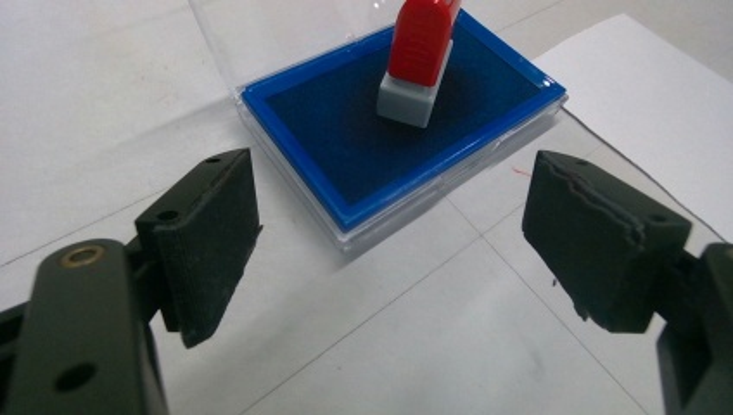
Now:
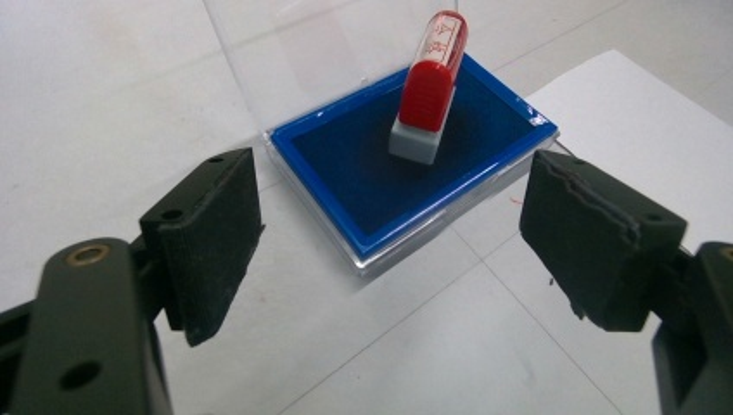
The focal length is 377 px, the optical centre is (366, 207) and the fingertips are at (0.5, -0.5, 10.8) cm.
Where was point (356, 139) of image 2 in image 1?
[340, 99]
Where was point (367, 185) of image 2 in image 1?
[351, 150]
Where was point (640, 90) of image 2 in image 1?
[653, 56]
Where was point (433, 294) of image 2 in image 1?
[426, 274]
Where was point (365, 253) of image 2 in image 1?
[348, 225]
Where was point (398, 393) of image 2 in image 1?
[385, 386]
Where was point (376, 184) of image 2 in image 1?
[361, 148]
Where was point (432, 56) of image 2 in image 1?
out of view
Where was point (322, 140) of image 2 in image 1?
[301, 100]
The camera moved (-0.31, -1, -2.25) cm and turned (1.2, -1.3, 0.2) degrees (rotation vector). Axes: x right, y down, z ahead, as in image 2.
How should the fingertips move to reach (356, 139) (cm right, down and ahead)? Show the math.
Same point in image 1: (340, 99)
Lens distortion: small
Corrected for the turn = (340, 99) rotated by (-1.2, 1.3, -0.2) degrees = (348, 108)
Shift in y = 108 − 139 = -31 px
Pixels from centre = 108 − 207 = -99 px
Depth = (focal length × move down − pixels from centre × move ahead) / shift = (377 × (-1) − (-99) × (-2.25)) / (-31) = (-377 − 222.75) / (-31) = -599.75 / (-31) = 19.3 cm
Right of the camera = (x − centre x) × depth / focal length = (356 − 366) × 19.3 / 377 = -0.5 cm
Down from the camera = (y − centre y) × depth / focal length = (139 − 207) × 19.3 / 377 = -3.5 cm
Offset = (right, down, depth) − fingertips = (-0.5, -3.5, 19.3) − (0.5, -0.5, 10.8) = (-1.0, -3.0, 8.5) cm
Between the fingers? no
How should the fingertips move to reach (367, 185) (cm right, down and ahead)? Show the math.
Same point in image 1: (351, 150)
Lens distortion: small
Corrected for the turn = (351, 150) rotated by (-1.2, 1.3, -0.2) degrees = (359, 158)
Shift in y = 158 − 185 = -27 px
Pixels from centre = 158 − 207 = -49 px
Depth = (focal length × move down − pixels from centre × move ahead) / shift = (377 × (-1) − (-49) × (-2.25)) / (-27) = (-377 − 110.25) / (-27) = -487.25 / (-27) = 18.0 cm
Right of the camera = (x − centre x) × depth / focal length = (367 − 366) × 18.0 / 377 = 0.0 cm
Down from the camera = (y − centre y) × depth / focal length = (185 − 207) × 18.0 / 377 = -1.1 cm
Offset = (right, down, depth) − fingertips = (0.0, -1.1, 18.0) − (0.5, -0.5, 10.8) = (-0.5, -0.6, 7.2) cm
Between the fingers? no
